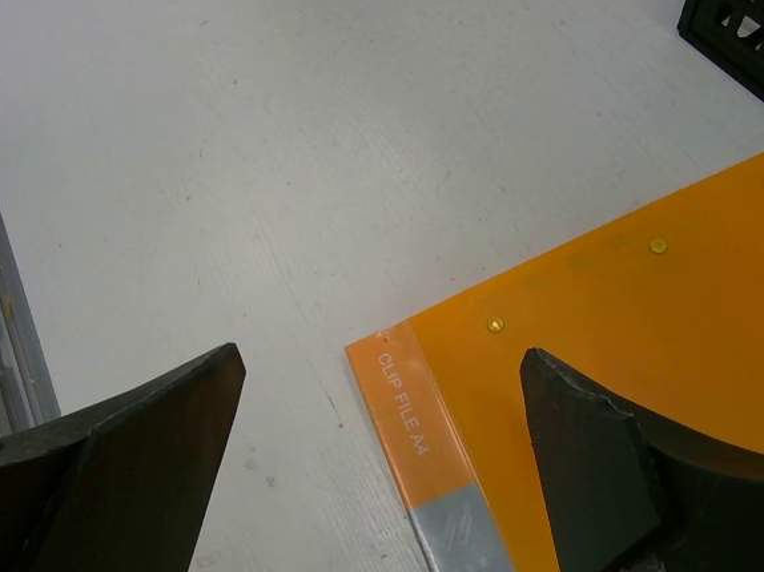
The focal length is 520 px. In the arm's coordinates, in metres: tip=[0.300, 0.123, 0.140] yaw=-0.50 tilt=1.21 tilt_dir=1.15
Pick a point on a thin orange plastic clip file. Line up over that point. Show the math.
Thin orange plastic clip file: at (642, 297)
Going straight down, the gripper lands at: (439, 407)
Gap right in the picture ~ 0.098 m
Gap up in the picture ~ 0.049 m
Picture right, in the arm's axes = (cos(yaw), sin(yaw)) = (cos(-0.50), sin(-0.50)) = (0.878, -0.479)
Picture up, in the arm's axes = (-sin(yaw), cos(yaw)) = (0.479, 0.878)
Move = gap right * picture right + gap up * picture up = 0.098 * (0.878, -0.479) + 0.049 * (0.479, 0.878) = (0.110, -0.004) m
Goal = tip + move = (0.300, 0.123) + (0.110, -0.004) = (0.410, 0.119) m
Length of the move = sqrt(0.110**2 + (-0.004)**2) = 0.110 m
Lined up already (within 0.02 m)? 0.110 >= 0.02, so no
